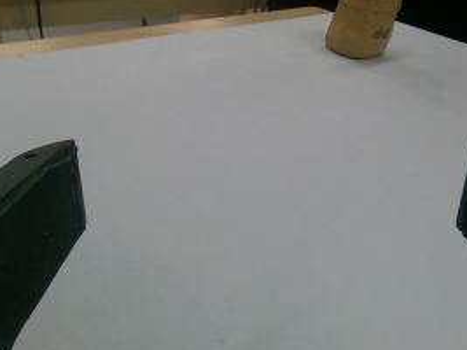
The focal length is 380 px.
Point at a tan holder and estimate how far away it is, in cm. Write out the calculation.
Pixel: (362, 21)
Edge pixels: (335, 12), (390, 30)
Size in pixels = √((390 − 335)² + (30 − 12)²) = 58 px
Real size ≈ 7.1 cm
Distance = focal length × real size / size in pixels = 380 × 7.1 / 58 = 46.5 cm
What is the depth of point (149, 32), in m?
0.538
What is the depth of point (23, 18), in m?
1.397
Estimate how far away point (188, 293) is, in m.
0.177
